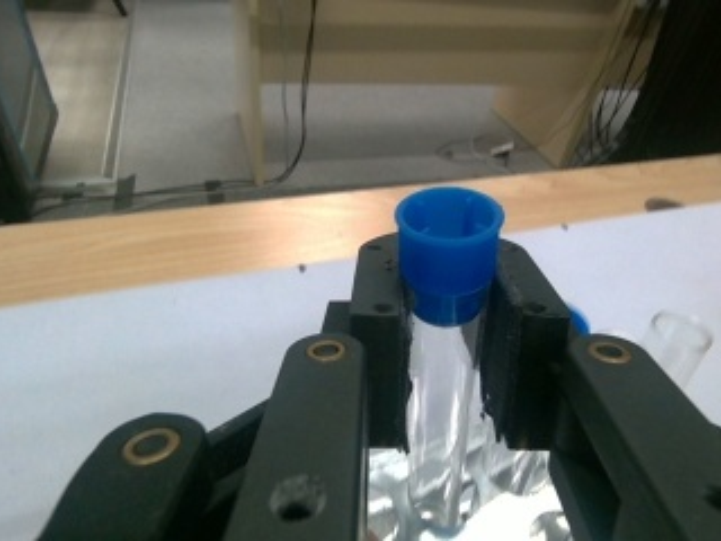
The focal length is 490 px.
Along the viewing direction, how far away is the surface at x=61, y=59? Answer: I'd estimate 227 cm.
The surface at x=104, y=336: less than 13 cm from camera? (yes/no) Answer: no
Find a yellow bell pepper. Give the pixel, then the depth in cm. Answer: I don't see any yellow bell pepper in this image.
